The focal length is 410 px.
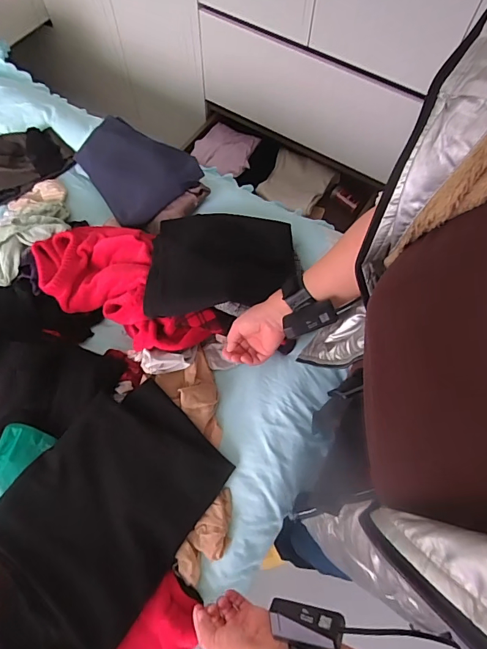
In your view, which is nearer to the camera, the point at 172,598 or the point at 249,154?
the point at 172,598

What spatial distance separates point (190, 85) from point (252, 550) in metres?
1.640

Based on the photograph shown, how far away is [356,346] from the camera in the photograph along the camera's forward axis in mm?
463

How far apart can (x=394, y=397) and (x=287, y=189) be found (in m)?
1.574

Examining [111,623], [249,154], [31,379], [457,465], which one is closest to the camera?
[457,465]

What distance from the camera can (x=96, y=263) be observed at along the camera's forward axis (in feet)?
3.002

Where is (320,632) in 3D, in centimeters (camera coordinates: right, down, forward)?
(7.3, 29.2, 38.5)

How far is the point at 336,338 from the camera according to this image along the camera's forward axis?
0.563m

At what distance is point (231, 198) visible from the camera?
102.8 cm

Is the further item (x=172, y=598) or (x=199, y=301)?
(x=199, y=301)

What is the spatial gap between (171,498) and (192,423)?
0.131m

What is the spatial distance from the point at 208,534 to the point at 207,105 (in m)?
1.607

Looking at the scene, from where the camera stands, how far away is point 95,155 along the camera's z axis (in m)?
1.014

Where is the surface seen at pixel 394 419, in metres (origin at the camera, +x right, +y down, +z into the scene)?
(0.101, 0.064, 0.272)

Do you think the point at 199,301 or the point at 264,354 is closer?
the point at 264,354

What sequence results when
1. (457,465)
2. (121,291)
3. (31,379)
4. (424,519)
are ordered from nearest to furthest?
(424,519), (457,465), (31,379), (121,291)

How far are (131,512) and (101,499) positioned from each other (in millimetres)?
55

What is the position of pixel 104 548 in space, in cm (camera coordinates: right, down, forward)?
(-22.0, 35.5, 64.3)

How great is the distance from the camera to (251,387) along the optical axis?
83.1 centimetres

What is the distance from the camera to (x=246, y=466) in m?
0.747

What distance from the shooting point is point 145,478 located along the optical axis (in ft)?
2.287

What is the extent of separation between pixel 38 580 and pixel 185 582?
223 mm

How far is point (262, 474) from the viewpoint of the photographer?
740 mm
